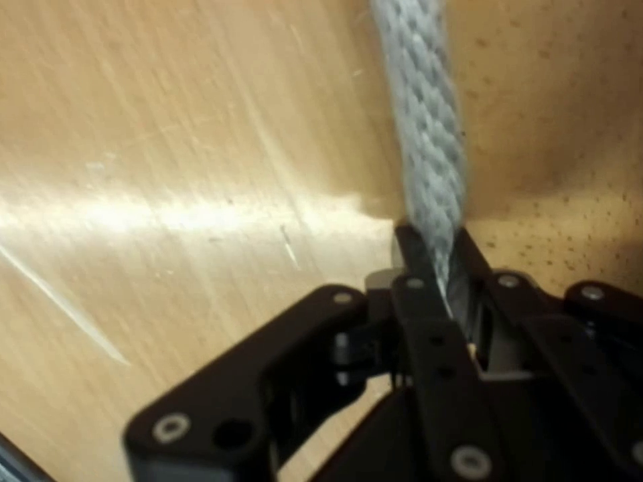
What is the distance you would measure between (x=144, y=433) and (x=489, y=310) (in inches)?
3.22

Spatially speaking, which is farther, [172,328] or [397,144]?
[172,328]

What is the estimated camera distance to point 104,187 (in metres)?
0.16

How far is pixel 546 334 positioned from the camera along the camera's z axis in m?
0.10

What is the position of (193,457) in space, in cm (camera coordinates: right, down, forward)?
(-2.0, 3.4, 7.8)

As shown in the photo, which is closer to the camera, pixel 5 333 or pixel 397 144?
pixel 397 144

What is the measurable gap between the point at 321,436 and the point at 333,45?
164mm

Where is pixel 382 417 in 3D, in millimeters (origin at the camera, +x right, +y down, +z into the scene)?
(11, 31, 85)

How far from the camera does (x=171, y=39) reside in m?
0.13

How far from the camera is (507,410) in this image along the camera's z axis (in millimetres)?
83

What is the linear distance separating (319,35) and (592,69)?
76 mm

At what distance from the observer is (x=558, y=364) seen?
0.282ft

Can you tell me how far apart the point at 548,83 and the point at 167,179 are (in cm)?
11.5

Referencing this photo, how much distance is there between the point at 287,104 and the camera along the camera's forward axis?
14.0 centimetres

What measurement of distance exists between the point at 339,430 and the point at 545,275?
0.11 m

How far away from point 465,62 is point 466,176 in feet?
0.11

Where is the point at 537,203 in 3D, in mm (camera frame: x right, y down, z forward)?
(70, -12, 153)

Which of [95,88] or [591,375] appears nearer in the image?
[591,375]

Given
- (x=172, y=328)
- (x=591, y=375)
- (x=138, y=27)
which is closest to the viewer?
(x=591, y=375)

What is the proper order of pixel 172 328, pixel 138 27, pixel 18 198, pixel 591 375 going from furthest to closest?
1. pixel 172 328
2. pixel 18 198
3. pixel 138 27
4. pixel 591 375

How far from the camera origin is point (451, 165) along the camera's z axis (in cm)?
14.1

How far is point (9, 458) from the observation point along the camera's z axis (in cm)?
23.9

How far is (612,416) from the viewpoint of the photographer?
71 millimetres
